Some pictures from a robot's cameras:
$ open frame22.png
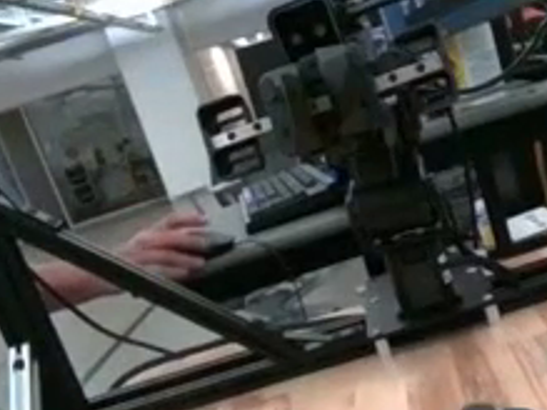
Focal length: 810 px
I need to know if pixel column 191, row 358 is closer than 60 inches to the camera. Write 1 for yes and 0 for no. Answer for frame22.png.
1
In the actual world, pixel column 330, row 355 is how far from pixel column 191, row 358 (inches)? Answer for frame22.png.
8.3 inches
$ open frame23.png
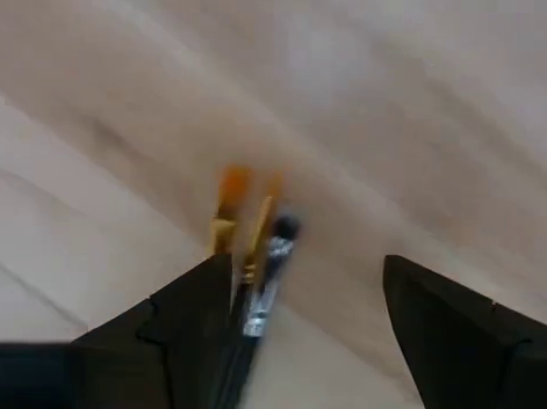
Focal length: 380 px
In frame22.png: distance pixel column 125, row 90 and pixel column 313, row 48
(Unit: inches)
178.5 inches
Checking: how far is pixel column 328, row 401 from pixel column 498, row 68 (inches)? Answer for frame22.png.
38.2 inches
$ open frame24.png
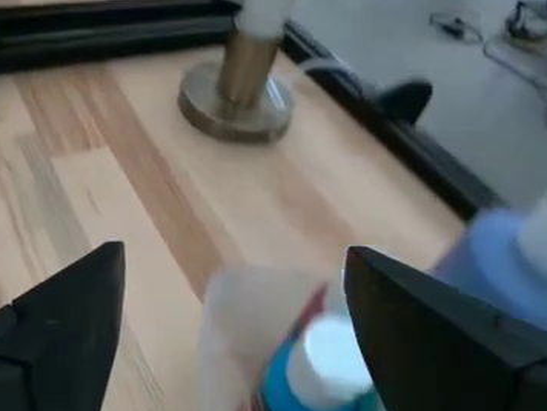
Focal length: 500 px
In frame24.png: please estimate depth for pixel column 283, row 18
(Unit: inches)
14.3 inches
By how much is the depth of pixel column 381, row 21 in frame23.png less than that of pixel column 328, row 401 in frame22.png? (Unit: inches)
22.3 inches
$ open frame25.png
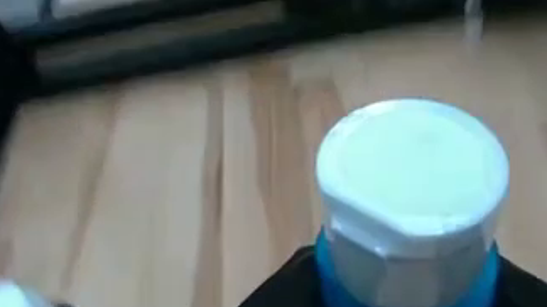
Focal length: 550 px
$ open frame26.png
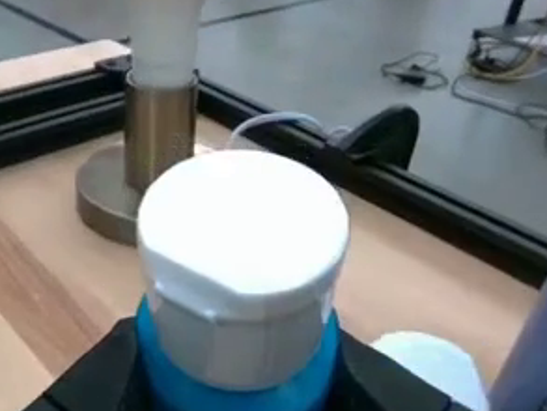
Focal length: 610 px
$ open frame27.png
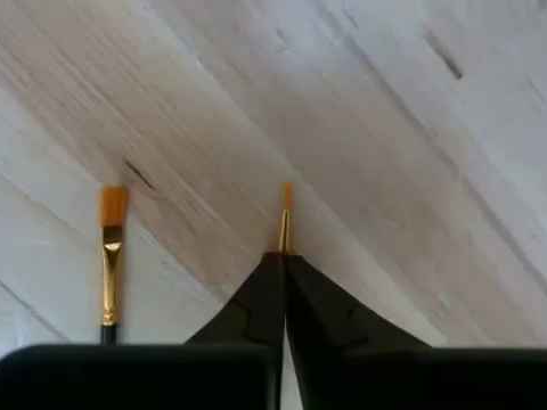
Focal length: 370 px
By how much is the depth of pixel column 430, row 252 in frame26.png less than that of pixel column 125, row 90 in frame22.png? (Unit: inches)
183.7 inches
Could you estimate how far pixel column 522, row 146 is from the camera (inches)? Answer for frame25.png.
11.1 inches
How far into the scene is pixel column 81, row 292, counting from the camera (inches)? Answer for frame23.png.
4.7 inches
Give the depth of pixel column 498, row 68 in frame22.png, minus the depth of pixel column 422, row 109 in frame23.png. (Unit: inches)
53.7 inches
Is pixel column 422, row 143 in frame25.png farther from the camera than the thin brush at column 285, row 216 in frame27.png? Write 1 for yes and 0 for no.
0
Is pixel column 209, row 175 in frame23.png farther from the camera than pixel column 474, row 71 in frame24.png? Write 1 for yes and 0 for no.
0
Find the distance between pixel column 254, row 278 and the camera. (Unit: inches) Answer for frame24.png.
12.4 inches
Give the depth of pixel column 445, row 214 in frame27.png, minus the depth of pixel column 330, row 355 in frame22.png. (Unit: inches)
-25.6 inches
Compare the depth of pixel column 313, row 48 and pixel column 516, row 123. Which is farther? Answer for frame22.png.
pixel column 516, row 123
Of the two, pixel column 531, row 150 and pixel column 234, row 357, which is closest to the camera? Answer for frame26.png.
pixel column 234, row 357
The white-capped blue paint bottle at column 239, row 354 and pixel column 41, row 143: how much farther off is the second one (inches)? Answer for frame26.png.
12.3 inches
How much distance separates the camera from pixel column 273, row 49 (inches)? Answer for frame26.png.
129.3 inches
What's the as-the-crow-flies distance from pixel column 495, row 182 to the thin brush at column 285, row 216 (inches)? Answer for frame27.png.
2.3 inches
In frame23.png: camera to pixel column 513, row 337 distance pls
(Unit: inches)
2.4 inches
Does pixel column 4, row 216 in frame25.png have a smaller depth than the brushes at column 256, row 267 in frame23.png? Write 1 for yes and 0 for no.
0
